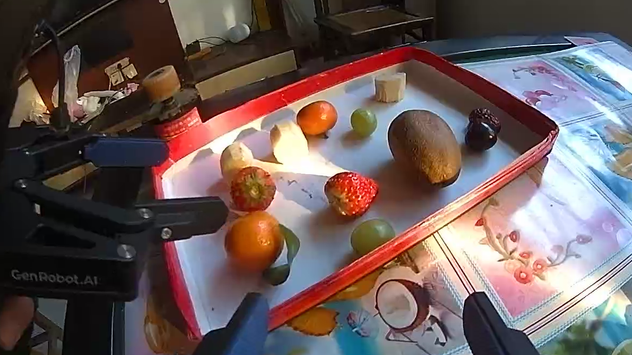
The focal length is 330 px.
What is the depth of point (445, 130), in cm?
21.3
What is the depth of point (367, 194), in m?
0.204
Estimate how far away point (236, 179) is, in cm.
20.7
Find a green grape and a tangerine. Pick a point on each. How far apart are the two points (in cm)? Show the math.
Green grape: at (375, 231), depth ≈ 18.4 cm
Tangerine: at (255, 241), depth ≈ 17.1 cm
Difference in the image plane ≈ 6.5 cm
Depth difference = 18.4 - 17.1 = 1.3 cm
Total distance = √(difference in the image plane² + depth difference²) = √(6.5² + 1.3²) = 6.6 cm
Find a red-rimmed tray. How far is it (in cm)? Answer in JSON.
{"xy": [210, 290], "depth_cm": 18.7}
